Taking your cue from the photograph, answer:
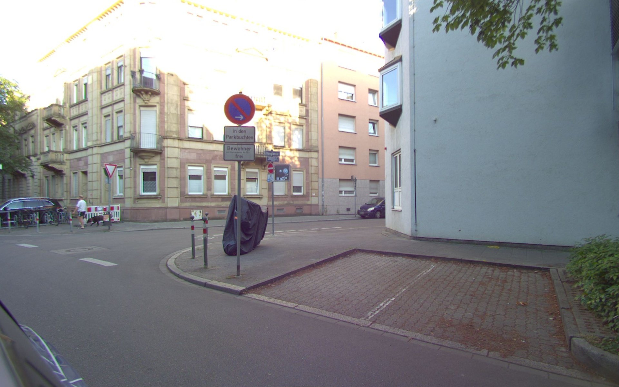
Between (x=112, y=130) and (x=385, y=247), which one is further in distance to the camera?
(x=112, y=130)

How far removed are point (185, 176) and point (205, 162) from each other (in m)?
1.56

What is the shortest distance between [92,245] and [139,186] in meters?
9.84

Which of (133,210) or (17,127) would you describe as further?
(17,127)

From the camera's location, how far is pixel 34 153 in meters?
30.0

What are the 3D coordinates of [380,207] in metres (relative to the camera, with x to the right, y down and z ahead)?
(5.79, 1.13, 24.67)

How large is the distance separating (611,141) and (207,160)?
63.8ft

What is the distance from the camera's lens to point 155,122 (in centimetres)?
1988

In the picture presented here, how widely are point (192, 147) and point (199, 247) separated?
1235 centimetres

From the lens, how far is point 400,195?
11.7 metres

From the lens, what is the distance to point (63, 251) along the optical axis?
9.53 meters

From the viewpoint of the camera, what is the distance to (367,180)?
29.0 m

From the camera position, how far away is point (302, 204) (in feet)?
83.0

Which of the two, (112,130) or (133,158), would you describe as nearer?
(133,158)

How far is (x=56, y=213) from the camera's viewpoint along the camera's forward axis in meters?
18.1

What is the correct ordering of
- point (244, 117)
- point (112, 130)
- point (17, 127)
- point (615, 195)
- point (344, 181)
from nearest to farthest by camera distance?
1. point (244, 117)
2. point (615, 195)
3. point (112, 130)
4. point (344, 181)
5. point (17, 127)

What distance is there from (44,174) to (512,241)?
35.2 metres

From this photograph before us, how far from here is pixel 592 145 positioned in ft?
25.0

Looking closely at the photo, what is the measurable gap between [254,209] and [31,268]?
5.03 meters

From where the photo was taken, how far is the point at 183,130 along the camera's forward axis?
20.6 metres

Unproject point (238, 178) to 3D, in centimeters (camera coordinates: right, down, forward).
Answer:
(-462, -97, 2238)

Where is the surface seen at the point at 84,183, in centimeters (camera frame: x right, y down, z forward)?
(-1684, -63, 2460)

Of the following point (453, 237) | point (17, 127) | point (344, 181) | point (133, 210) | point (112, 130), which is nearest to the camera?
point (453, 237)
